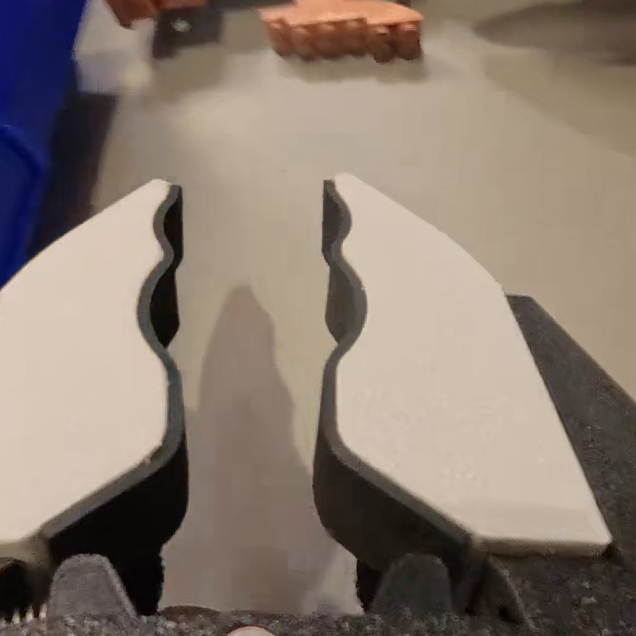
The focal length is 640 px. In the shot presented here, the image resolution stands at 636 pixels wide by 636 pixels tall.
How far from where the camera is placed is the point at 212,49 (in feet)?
0.682

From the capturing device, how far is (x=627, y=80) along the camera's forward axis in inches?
7.25

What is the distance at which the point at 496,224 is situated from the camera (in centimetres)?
18.2

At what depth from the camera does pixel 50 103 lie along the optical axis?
0.574 feet

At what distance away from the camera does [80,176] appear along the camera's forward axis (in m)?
0.205
